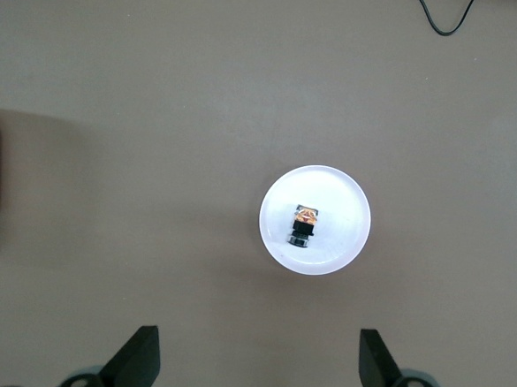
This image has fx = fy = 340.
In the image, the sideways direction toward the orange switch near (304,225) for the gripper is right.
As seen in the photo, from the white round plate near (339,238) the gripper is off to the left.
